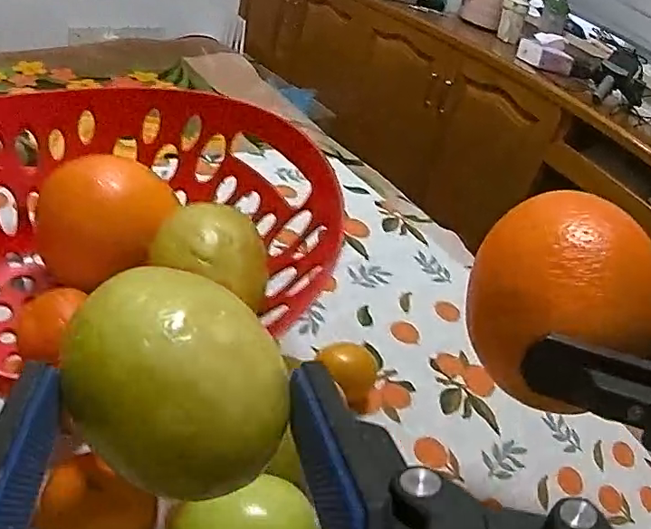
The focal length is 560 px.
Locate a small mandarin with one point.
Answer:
(348,368)

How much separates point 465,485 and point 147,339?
0.23 m

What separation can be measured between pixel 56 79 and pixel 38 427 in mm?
1290

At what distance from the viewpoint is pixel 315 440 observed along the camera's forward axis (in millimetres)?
102

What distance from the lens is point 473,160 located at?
60.80 inches

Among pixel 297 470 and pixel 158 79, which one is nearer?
pixel 297 470

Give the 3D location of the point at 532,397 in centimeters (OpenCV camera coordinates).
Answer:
(7.3, 4.5, 17.9)

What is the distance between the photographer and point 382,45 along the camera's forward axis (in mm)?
1708

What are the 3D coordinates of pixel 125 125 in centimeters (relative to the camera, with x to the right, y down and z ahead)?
(-12.4, -8.8, 32.6)

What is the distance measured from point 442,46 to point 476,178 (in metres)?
0.39

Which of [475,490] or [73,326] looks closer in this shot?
[73,326]

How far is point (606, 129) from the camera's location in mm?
1211

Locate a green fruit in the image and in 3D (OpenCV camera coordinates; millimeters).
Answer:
(212,250), at (-48, -6, 235)

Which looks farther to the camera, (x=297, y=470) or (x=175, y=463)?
(x=297, y=470)

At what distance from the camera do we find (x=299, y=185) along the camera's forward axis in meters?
0.48

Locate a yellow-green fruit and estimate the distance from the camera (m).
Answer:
[176,381], 0.102 m

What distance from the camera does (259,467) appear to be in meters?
0.11

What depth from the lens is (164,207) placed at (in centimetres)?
27.7

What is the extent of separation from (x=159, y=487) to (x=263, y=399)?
2.8cm

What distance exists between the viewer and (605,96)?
1.31 m
